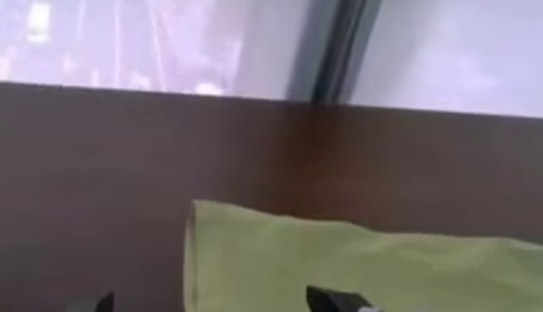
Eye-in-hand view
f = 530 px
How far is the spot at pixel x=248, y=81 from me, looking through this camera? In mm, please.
819 millimeters.
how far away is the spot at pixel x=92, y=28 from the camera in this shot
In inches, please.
28.4 inches.
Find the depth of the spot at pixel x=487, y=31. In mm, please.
878 millimeters.
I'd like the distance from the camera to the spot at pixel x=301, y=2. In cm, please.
78.3 centimeters.
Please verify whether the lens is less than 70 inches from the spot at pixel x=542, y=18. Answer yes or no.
Yes.
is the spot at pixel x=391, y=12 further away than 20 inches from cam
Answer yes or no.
Yes.
